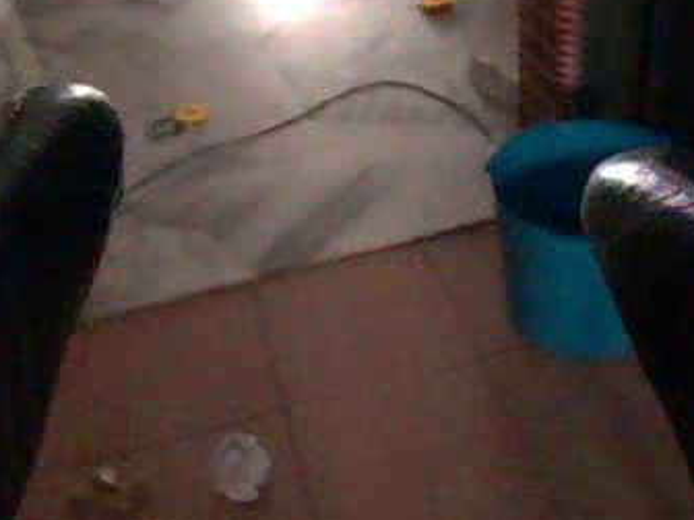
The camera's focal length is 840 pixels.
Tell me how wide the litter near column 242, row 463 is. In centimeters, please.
about 8.0 cm
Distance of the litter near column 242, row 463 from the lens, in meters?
about 1.080 m
